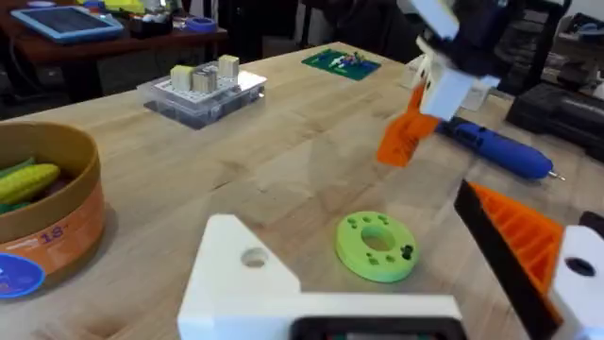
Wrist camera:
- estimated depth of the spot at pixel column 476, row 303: 34 cm.
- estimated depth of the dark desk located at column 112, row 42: 92 cm.
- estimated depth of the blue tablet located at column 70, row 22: 91 cm.
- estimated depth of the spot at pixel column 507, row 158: 55 cm.
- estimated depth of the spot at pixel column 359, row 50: 103 cm.
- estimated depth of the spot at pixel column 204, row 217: 39 cm.
